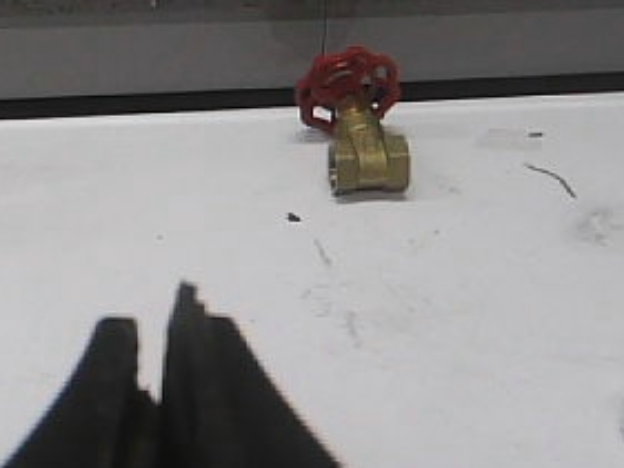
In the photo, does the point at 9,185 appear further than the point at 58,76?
No

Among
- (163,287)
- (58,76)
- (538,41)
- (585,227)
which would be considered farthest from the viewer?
(538,41)

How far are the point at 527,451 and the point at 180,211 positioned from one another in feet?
0.619

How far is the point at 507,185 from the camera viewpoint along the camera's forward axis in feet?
1.708

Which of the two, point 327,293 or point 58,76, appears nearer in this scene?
point 327,293

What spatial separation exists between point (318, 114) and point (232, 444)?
467mm

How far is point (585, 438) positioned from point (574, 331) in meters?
0.058

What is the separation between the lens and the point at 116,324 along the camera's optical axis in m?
0.124

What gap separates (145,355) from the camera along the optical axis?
403 millimetres

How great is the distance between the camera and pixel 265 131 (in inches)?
21.96

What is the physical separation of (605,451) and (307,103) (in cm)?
23.5

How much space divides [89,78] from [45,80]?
24mm

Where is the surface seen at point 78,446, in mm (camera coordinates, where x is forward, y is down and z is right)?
(92, 18, -20)

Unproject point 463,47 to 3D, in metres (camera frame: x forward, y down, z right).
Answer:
(0.591, -0.100, 0.080)

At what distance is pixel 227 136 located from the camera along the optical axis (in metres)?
0.551

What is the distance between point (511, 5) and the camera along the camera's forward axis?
0.580m

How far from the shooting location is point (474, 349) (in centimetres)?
41.4

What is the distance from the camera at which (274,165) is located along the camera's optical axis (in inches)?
20.80

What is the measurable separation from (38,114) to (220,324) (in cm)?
47.4

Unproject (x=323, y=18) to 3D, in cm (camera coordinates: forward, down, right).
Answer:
(56.5, -11.2, 0.6)

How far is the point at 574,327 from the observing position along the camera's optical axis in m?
0.430

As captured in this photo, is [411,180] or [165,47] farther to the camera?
[165,47]

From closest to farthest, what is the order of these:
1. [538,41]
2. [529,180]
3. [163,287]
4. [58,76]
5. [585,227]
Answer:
[163,287]
[585,227]
[529,180]
[58,76]
[538,41]
